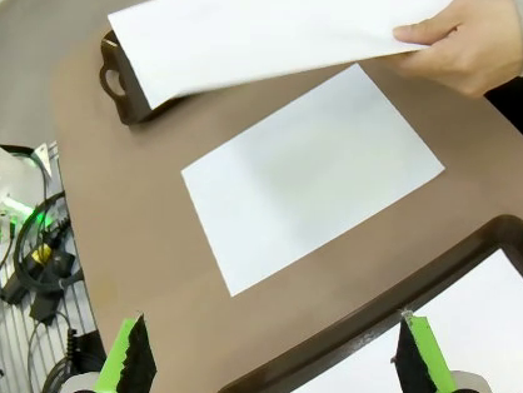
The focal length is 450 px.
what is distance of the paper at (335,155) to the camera 56.5cm from the camera.
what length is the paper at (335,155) Approximately 29.4cm.
